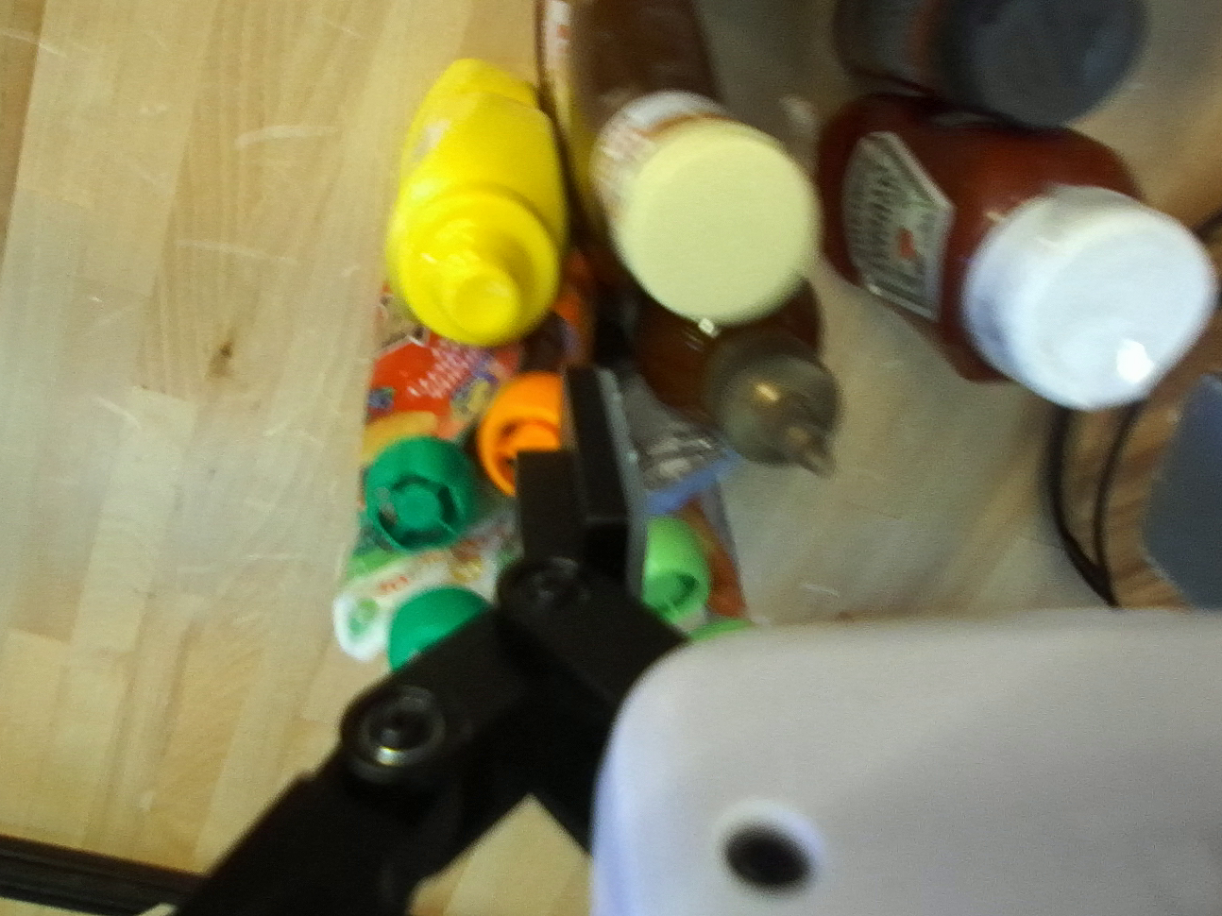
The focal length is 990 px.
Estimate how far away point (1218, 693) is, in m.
0.081
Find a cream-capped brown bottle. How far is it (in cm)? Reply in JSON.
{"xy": [706, 217], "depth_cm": 18.0}
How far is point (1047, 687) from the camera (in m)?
0.083
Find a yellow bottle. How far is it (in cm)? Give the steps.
Position in the image: (474, 210)
Endpoints: (401, 188), (565, 218)
Size in pixels = √((565 − 401)² + (218 − 188)²) = 167 px
Real size ≈ 4.5 cm
Distance = focal length × real size / size in pixels = 990 × 4.5 / 167 = 26.7 cm
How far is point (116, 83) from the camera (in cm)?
35.9
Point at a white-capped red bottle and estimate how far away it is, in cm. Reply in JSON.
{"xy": [1087, 293], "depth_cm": 24.5}
